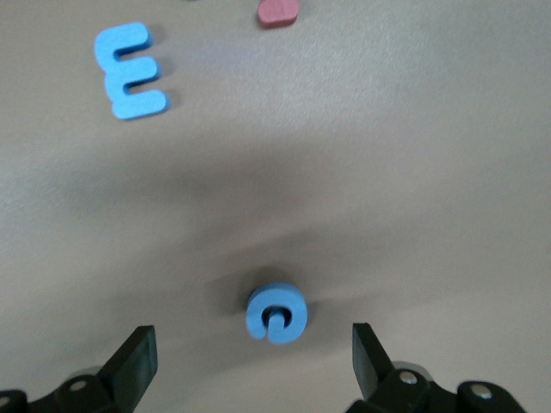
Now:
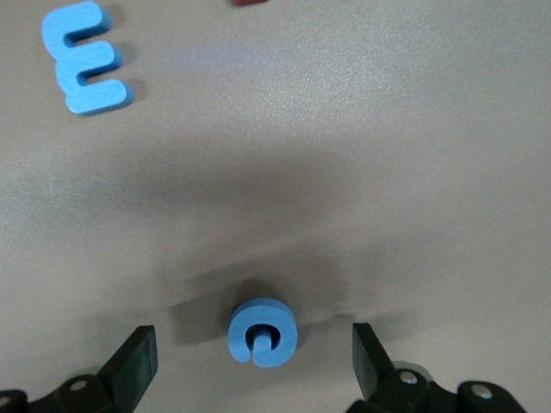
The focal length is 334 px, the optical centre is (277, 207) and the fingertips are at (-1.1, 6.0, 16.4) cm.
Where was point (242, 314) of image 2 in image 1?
[258, 297]
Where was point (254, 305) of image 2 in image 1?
[269, 289]
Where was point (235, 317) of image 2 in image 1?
[252, 299]
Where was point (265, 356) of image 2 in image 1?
[279, 333]
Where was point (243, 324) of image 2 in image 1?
[260, 306]
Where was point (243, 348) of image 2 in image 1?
[259, 326]
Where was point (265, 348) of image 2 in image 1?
[279, 326]
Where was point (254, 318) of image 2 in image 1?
[269, 300]
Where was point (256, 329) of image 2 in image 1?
[271, 309]
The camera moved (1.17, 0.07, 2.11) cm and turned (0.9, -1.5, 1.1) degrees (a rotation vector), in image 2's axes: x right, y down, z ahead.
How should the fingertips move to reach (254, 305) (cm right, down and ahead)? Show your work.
In image 1: (269, 289)
Lens distortion: small
Without the rotation = (269, 289) rotated by (-0.9, 1.5, -1.1) degrees = (279, 295)
Shift in x = 279 - 254 = 25 px
Pixels from centre = 279 - 277 = 2 px
Depth = (focal length * move right - pixels from centre * move ahead) / shift = (334 * 1.17 - 2 * 2.11) / 25 = (390.78 - 4.22) / 25 = 386.56 / 25 = 15.5 cm
Right of the camera = (x - centre x) * depth / focal length = (254 - 277) * 15.5 / 334 = -1.1 cm
Down from the camera = (y - centre y) * depth / focal length = (305 - 207) * 15.5 / 334 = 4.5 cm
Offset = (right, down, depth) - fingertips = (-1.1, 4.5, 15.5) - (-1.1, 6.0, 16.4) = (0.0, -1.5, -0.9) cm
Between the fingers? maybe
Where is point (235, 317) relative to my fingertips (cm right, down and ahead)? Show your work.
In image 1: (252, 299)
Lens distortion: small
Without the rotation = (252, 299) rotated by (-0.9, 1.5, -1.1) degrees = (263, 305)
Shift in x = 263 - 235 = 28 px
Pixels from centre = 263 - 277 = -14 px
Depth = (focal length * move right - pixels from centre * move ahead) / shift = (334 * 1.17 - (-14) * 2.11) / 28 = (390.78 - (-29.54)) / 28 = 420.32 / 28 = 15.0 cm
Right of the camera = (x - centre x) * depth / focal length = (235 - 277) * 15.0 / 334 = -1.9 cm
Down from the camera = (y - centre y) * depth / focal length = (317 - 207) * 15.0 / 334 = 4.9 cm
Offset = (right, down, depth) - fingertips = (-1.9, 4.9, 15.0) - (-1.1, 6.0, 16.4) = (-0.8, -1.1, -1.4) cm
Between the fingers? maybe
